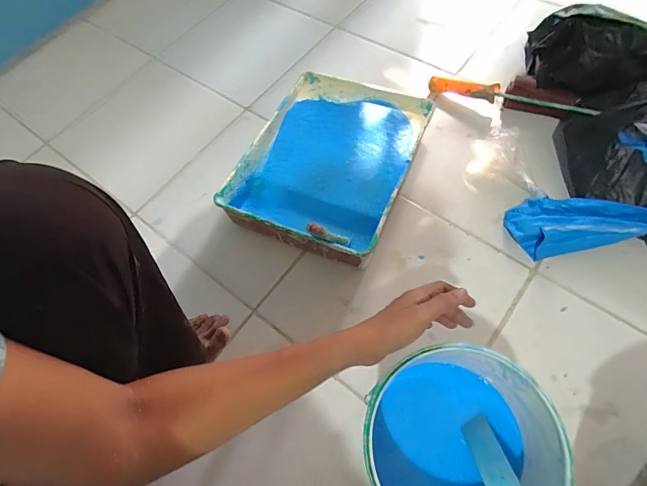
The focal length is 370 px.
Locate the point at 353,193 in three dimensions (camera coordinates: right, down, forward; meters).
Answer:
(0.053, -0.090, 0.676)

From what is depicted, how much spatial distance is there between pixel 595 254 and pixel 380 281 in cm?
34.7

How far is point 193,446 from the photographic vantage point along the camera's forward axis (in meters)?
0.303

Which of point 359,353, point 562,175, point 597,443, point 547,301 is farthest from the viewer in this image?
point 562,175

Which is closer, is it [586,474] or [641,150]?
[586,474]

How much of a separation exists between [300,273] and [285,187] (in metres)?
0.169

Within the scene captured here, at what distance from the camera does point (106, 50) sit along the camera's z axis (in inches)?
39.72

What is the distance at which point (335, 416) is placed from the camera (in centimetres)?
53.1

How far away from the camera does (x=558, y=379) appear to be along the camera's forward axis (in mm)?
526

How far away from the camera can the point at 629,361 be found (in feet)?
1.746

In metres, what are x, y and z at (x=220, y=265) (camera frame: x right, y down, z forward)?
(-0.181, 0.039, 0.655)

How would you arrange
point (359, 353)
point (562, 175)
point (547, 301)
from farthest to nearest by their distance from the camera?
point (562, 175) > point (547, 301) > point (359, 353)

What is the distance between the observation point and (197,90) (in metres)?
0.860

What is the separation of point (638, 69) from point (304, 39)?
72.8cm

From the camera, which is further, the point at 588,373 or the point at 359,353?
the point at 588,373

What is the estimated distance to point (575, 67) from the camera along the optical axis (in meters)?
0.660

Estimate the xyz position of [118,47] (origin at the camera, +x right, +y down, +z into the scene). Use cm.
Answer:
(-54.8, -52.3, 100.1)

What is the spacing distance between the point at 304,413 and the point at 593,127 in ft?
2.141

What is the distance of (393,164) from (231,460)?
536 millimetres

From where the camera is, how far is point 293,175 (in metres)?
0.703

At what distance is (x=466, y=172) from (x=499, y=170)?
0.183 ft

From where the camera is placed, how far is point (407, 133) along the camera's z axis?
706mm

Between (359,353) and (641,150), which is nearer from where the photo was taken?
(359,353)
